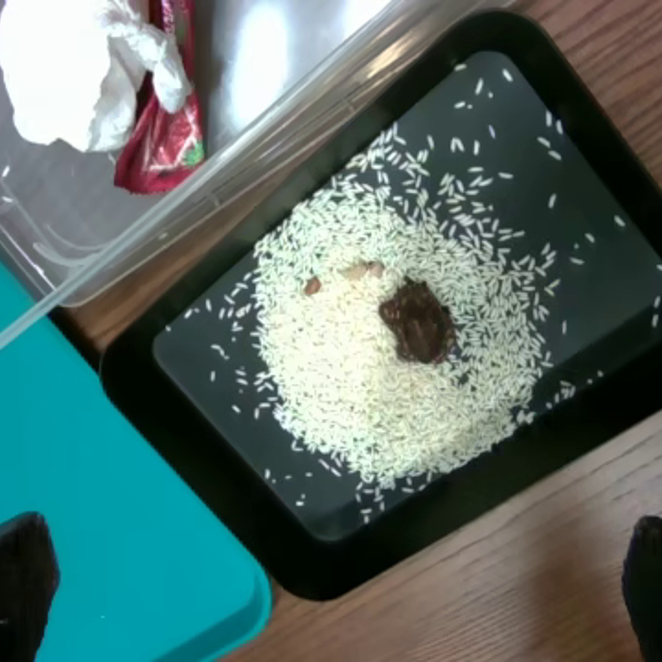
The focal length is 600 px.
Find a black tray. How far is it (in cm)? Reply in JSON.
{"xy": [633, 365], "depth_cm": 30.1}
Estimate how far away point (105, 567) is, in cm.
40.8
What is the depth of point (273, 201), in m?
0.31
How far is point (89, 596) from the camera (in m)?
0.42
